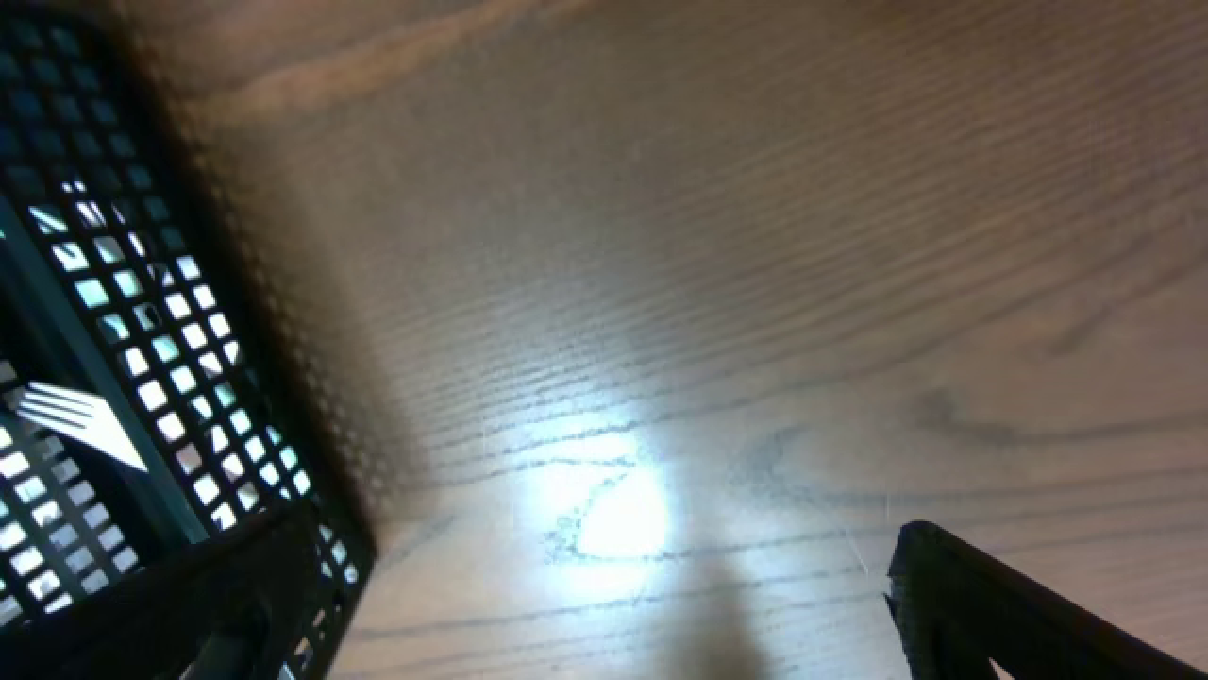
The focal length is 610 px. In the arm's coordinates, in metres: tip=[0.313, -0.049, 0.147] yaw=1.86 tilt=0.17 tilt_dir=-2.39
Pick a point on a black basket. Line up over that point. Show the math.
Black basket: pixel (133, 327)
Spot straight below the gripper: (630, 314)
Gap right in the image ≈ -0.162 m
Gap up in the image ≈ 0.006 m (as if seen from straight overhead; perspective puts the point's pixel below the landing spot)
Image right, in the arm's axes = (cos(yaw), sin(yaw)) = (cos(1.86), sin(1.86)) = (-0.285, 0.958)
Image up, in the arm's axes = (-sin(yaw), cos(yaw)) = (-0.958, -0.285)
Move = gap right × image right + gap up × image up = -0.162 × (-0.285, 0.958) + 0.006 × (-0.958, -0.285) = (0.040, -0.157) m
Target = tip + move = (0.313, -0.049) + (0.040, -0.157) = (0.353, -0.206) m
Length of the move = √(0.040² + (-0.157)²) = 0.162 m
Lined up to begin with (within 0.02 m)? 0.162 ≥ 0.02, so no
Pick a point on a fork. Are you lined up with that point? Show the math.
Fork: pixel (68, 412)
Spot straight below the gripper: (630, 314)
Gap right in the image ≈ -0.242 m
Gap up in the image ≈ -0.046 m
Image right, in the arm's axes = (cos(yaw), sin(yaw)) = (cos(1.86), sin(1.86)) = (-0.285, 0.958)
Image up, in the arm's axes = (-sin(yaw), cos(yaw)) = (-0.958, -0.285)
Move = gap right × image right + gap up × image up = -0.242 × (-0.285, 0.958) + (-0.046) × (-0.958, -0.285) = (0.113, -0.219) m
Target = tip + move = (0.313, -0.049) + (0.113, -0.219) = (0.426, -0.268) m
Length of the move = √(0.113² + (-0.219)²) = 0.246 m
Lined up (within 0.02 m)? 0.246 ≥ 0.02, so no
